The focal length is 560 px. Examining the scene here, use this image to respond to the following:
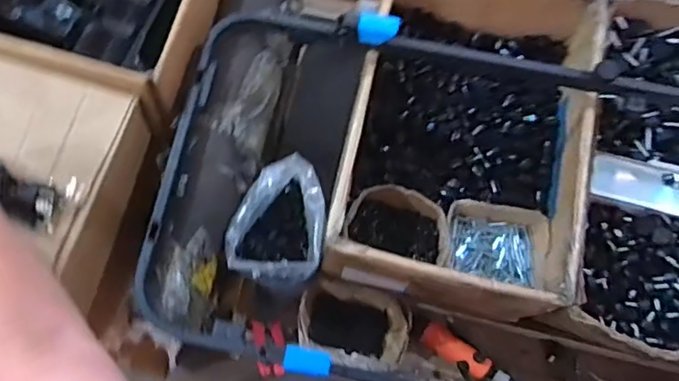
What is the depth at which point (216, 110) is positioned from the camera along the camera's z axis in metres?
0.81

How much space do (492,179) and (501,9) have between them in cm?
29.6

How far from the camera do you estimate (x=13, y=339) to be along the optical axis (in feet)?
1.27

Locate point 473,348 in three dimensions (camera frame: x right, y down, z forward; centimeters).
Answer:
(21.7, 25.9, 93.5)

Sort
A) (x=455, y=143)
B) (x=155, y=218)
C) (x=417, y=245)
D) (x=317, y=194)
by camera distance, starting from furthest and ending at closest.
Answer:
(x=455, y=143)
(x=417, y=245)
(x=317, y=194)
(x=155, y=218)

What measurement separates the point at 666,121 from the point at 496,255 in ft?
1.19

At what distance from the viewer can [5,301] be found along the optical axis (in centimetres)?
41.3

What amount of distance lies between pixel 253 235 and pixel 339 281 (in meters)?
0.16

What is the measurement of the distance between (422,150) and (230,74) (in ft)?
1.18

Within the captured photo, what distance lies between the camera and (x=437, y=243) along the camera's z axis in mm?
923

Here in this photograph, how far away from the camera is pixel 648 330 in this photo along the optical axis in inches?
34.31

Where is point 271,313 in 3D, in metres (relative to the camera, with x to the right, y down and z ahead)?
(-0.118, 0.214, 0.963)

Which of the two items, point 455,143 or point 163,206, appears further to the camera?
point 455,143

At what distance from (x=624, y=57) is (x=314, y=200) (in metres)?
0.61

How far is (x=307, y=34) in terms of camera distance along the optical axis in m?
0.86

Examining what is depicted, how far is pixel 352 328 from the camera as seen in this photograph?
0.98m

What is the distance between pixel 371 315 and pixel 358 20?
19.01 inches

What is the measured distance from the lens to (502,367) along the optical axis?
3.086 feet

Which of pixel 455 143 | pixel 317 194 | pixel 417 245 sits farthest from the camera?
pixel 455 143

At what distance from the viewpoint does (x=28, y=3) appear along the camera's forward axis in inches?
33.41

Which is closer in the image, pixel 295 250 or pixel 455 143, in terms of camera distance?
pixel 295 250

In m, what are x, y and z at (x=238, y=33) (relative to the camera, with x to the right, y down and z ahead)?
(-0.147, -0.227, 0.822)
